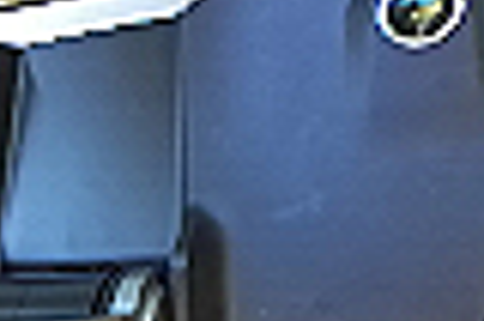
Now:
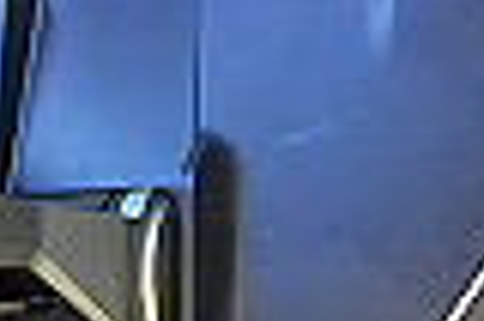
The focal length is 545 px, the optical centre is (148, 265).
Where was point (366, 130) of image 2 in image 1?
[353, 207]
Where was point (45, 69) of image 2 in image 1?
[27, 139]
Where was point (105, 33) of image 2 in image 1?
[89, 102]
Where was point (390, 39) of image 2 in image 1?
[372, 116]
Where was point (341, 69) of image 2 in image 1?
[326, 146]
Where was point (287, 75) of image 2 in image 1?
[272, 152]
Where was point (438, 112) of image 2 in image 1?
[423, 189]
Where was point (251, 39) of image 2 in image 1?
[235, 116]
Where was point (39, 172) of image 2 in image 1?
[27, 244]
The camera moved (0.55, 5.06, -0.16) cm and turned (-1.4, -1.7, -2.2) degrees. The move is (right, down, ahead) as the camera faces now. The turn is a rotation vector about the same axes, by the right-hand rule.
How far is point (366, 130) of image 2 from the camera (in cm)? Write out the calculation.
Same point in image 1: (353, 207)
Lens distortion: small
Without the rotation = (353, 207) rotated by (1.4, 1.7, 2.2) degrees = (375, 201)
Shift in y = 201 − 130 = 71 px
Pixels from centre = 201 − 265 = -64 px
Depth = (focal length × move down − pixels from centre × move ahead) / shift = (545 × 5.06 − (-64) × (-0.16)) / 71 = (2757.7 − 10.24) / 71 = 2747.46 / 71 = 38.7 cm
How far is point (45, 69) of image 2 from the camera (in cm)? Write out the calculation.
Same point in image 1: (27, 139)
Lens distortion: small
Without the rotation = (27, 139) rotated by (1.4, 1.7, 2.2) degrees = (48, 121)
Shift in y = 121 − 69 = 52 px
Pixels from centre = 121 − 265 = -144 px
Depth = (focal length × move down − pixels from centre × move ahead) / shift = (545 × 5.06 − (-144) × (-0.16)) / 52 = (2757.7 − 23.04) / 52 = 2734.66 / 52 = 52.6 cm
